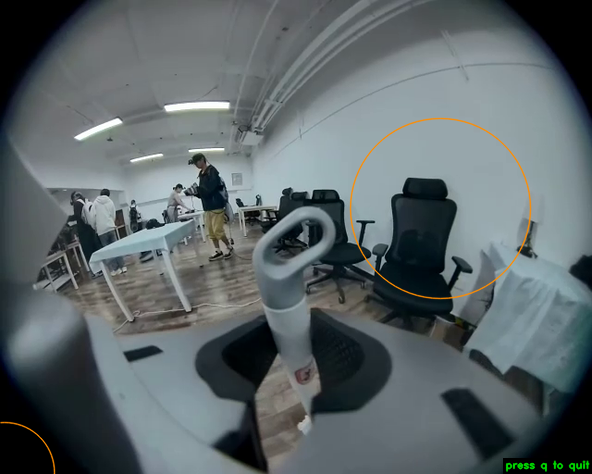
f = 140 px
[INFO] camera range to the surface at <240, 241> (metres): 3.28
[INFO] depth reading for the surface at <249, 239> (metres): 3.39
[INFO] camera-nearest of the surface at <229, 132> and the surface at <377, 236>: surface at <377, 236>
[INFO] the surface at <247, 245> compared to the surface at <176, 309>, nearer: surface at <176, 309>
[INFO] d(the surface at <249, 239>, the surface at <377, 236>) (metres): 2.88
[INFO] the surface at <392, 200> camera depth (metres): 1.01
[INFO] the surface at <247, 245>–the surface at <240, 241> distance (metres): 0.48
